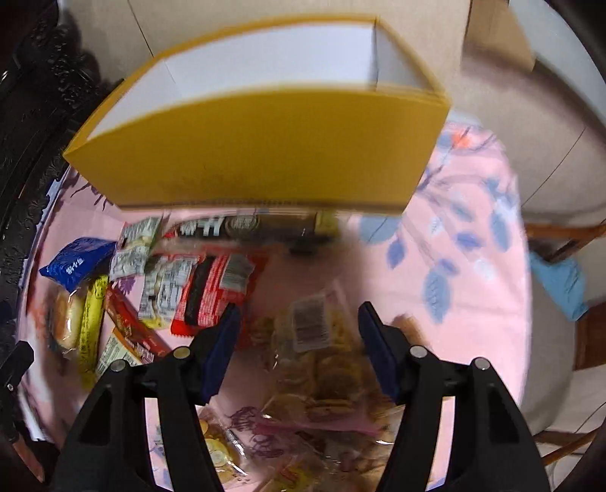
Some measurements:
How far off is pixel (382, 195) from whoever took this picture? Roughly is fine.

16 cm.

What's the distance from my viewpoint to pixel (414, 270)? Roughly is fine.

17 cm.

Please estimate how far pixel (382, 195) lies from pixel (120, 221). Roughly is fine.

29 cm.

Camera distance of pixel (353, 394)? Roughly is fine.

11 cm.

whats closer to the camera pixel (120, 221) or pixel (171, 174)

Pixel (171, 174).

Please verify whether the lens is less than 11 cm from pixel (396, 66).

Nope.

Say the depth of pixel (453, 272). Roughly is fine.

16 cm.

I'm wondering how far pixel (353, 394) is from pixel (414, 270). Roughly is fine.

11 cm.

